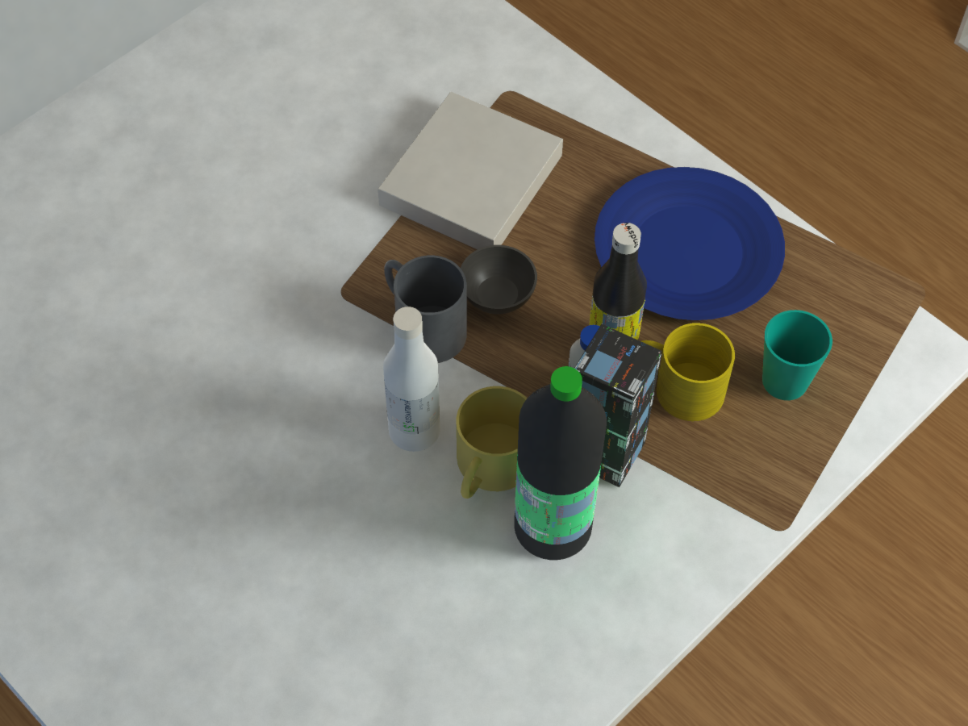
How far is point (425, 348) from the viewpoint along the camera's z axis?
1740 millimetres

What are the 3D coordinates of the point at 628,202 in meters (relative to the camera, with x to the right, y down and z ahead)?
(0.183, -0.202, 2.047)

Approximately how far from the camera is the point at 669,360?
1.908m

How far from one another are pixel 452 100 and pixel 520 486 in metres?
0.627

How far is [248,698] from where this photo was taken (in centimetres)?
171.1

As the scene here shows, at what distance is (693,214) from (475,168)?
11.10 inches

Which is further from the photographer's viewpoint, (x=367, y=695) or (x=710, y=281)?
(x=710, y=281)

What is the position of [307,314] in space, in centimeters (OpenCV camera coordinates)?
(-21.5, -5.9, 197.2)

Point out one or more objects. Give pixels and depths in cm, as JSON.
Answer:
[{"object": "bottle", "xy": [411, 385], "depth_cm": 175.1}, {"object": "box", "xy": [621, 394], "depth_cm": 168.6}]

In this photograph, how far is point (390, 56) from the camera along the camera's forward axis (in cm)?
219.8

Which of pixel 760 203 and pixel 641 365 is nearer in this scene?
pixel 641 365

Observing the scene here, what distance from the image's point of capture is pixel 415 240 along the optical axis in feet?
6.664

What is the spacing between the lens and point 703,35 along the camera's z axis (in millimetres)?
3468

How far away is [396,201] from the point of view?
2.032 metres

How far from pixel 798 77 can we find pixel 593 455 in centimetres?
199.2

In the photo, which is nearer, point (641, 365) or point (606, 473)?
point (641, 365)

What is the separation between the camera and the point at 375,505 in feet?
6.016

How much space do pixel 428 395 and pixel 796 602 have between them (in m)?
1.213
